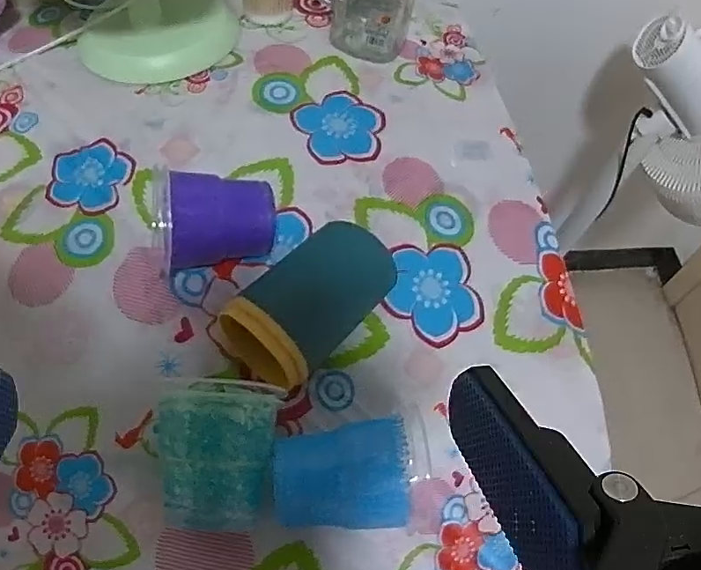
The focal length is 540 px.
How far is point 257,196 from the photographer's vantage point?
1.170 ft

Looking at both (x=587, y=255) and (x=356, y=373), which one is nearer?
(x=356, y=373)

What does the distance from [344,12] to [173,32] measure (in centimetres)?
17.5

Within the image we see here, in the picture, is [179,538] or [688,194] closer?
[179,538]

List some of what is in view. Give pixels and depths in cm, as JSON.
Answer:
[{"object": "purple cup", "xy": [219, 216], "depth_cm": 34.1}, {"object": "blue cup", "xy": [347, 471], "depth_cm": 27.1}, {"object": "teal beaded cup", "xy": [210, 454], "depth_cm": 26.3}]

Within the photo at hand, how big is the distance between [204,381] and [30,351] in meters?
0.126

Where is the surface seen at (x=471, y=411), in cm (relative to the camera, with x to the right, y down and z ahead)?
(2.6, 2.7, 11.1)

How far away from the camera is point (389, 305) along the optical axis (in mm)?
393

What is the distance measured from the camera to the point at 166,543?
11.36 inches

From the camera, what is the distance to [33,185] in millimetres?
394

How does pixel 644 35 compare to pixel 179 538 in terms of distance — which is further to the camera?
pixel 644 35

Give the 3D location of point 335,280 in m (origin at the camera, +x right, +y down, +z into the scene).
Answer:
(-0.009, -0.003, 0.338)

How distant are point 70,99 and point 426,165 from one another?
34.1cm

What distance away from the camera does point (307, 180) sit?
1.434 ft

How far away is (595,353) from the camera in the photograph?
49.93 inches

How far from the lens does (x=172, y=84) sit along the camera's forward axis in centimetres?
47.4

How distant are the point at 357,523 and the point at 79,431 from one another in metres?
0.183

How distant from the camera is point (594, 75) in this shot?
76.7cm
